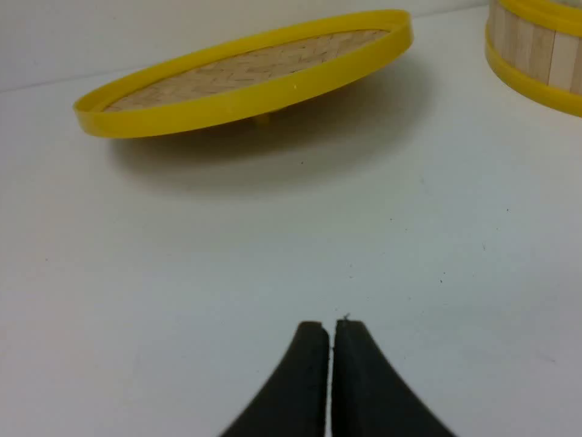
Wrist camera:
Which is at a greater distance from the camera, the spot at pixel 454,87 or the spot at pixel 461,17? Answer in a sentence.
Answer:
The spot at pixel 461,17 is further.
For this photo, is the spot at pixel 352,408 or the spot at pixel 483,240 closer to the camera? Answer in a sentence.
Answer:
The spot at pixel 352,408 is closer.
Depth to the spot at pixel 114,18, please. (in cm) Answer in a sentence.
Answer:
Its depth is about 54.0 cm.
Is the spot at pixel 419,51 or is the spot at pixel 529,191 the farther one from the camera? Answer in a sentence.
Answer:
It's the spot at pixel 419,51.
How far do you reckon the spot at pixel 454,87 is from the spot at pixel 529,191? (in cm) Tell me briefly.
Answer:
Best guess: 13.8 cm.
